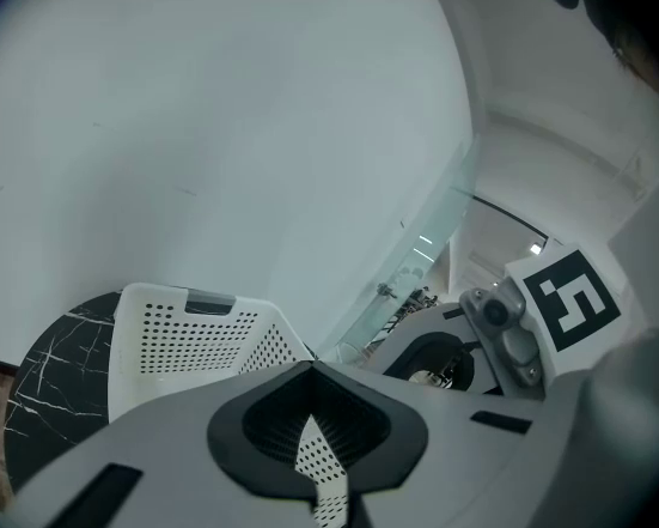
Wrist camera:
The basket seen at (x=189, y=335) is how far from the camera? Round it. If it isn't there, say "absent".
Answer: approx. 0.23 m
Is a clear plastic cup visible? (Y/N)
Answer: N
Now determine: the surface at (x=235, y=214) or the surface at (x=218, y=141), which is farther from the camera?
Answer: the surface at (x=235, y=214)
